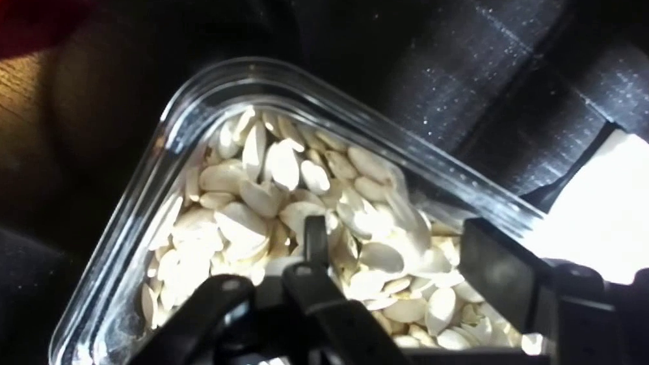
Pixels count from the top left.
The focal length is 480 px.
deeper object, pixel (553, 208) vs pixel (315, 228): Pixel (553, 208)
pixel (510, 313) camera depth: 13.3 centimetres
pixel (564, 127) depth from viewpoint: 23.0 centimetres
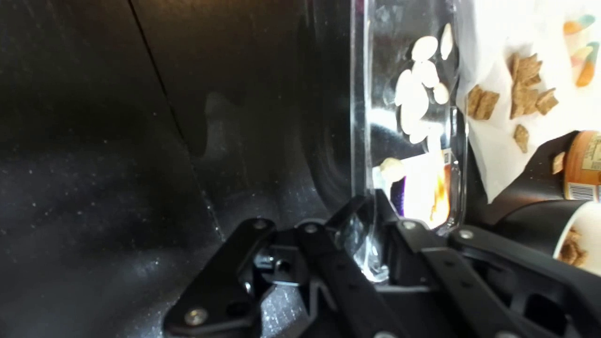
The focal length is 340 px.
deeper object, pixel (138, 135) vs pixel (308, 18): Pixel (308, 18)
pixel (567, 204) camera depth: 21.5 centimetres
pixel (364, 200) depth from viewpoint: 15.4 centimetres
